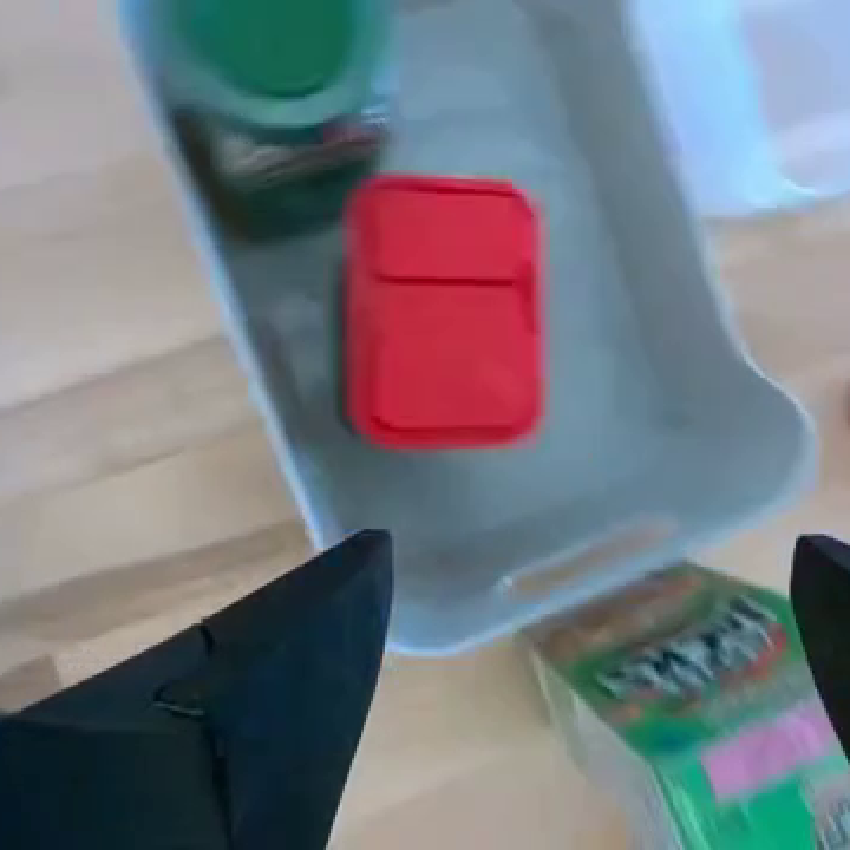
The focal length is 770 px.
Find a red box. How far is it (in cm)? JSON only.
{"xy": [442, 310], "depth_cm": 18.4}
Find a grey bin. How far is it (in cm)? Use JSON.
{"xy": [702, 402], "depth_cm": 26.4}
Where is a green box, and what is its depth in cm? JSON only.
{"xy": [714, 692], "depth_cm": 18.7}
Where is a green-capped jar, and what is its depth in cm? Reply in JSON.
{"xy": [272, 72], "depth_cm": 14.6}
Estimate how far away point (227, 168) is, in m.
0.17
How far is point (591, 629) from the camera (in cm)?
25.9
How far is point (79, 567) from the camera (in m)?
0.24
